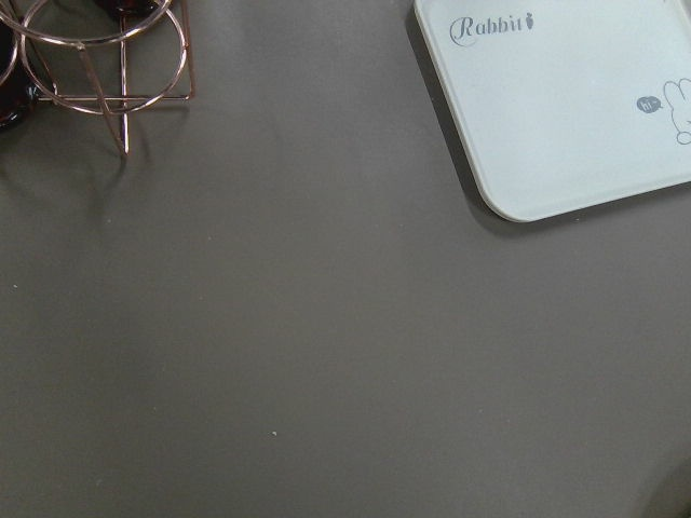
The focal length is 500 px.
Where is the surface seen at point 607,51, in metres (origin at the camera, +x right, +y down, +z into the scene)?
(0.238, -0.192, 0.456)

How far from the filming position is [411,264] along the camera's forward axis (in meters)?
0.360

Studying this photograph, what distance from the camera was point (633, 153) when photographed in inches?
17.06

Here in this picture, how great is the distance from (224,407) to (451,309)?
0.552 feet

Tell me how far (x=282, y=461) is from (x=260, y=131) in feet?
0.727

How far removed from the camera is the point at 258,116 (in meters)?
0.359

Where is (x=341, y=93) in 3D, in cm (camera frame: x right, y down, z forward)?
(-0.3, -12.8, 38.0)

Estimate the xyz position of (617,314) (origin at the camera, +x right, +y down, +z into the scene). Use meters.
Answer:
(0.212, 0.041, 0.393)

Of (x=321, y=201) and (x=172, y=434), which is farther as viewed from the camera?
(x=321, y=201)

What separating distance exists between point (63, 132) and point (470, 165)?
285mm

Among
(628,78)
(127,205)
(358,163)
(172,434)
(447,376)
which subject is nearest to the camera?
(172,434)

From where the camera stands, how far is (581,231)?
0.403m

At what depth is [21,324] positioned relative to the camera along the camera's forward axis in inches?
11.46

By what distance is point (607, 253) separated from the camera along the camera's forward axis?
0.405 m

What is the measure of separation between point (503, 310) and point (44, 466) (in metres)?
0.308

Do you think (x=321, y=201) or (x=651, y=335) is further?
(x=651, y=335)

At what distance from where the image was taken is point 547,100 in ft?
1.396

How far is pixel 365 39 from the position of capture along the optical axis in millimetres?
397

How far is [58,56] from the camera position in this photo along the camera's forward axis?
0.334 meters

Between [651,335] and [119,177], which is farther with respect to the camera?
[651,335]

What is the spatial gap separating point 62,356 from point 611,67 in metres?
0.494

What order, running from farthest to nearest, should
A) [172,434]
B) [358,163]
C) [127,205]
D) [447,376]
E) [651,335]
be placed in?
[651,335]
[358,163]
[447,376]
[127,205]
[172,434]

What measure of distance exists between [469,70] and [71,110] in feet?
0.980
